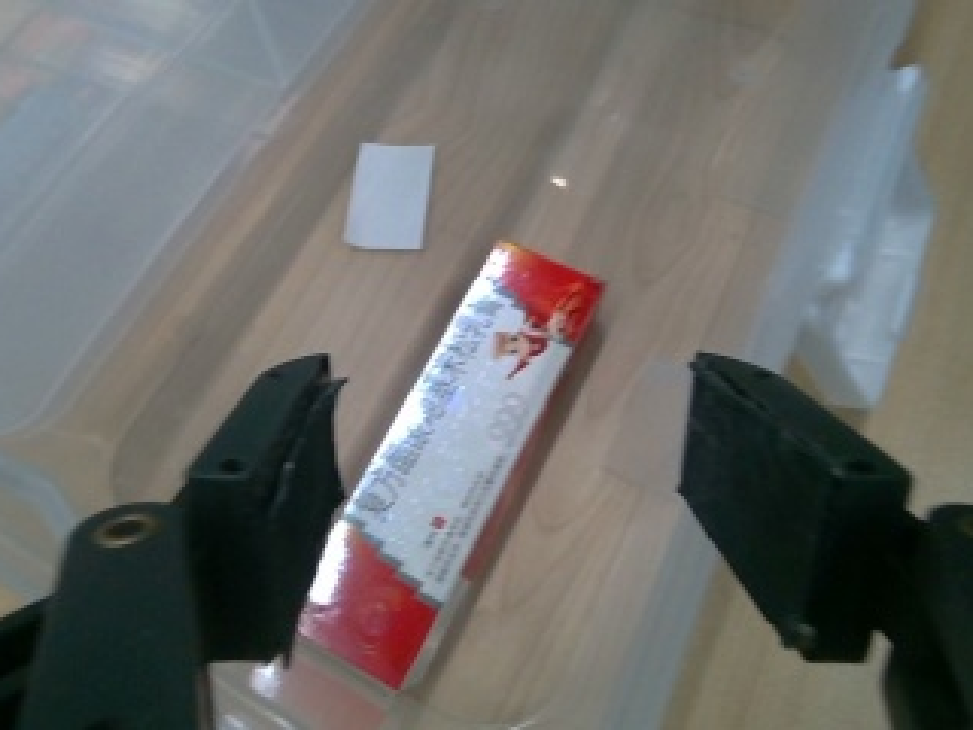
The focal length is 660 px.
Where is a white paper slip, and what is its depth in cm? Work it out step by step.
Pixel: (393, 168)
Endpoints: (352, 192), (427, 201)
Apparent size = √((427 - 352)² + (201 - 192)²) = 76 px
Real size ≈ 3.1 cm
Depth = focal length × real size / apparent size = 660 × 3.1 / 76 = 26.9 cm
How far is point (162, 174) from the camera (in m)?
0.29
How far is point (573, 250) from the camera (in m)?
0.25
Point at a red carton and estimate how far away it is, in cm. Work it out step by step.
Pixel: (415, 527)
Endpoints: (345, 658), (568, 267)
Apparent size = √((568 - 345)² + (658 - 267)²) = 450 px
Real size ≈ 13.8 cm
Depth = focal length × real size / apparent size = 660 × 13.8 / 450 = 20.2 cm
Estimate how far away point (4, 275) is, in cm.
27.5
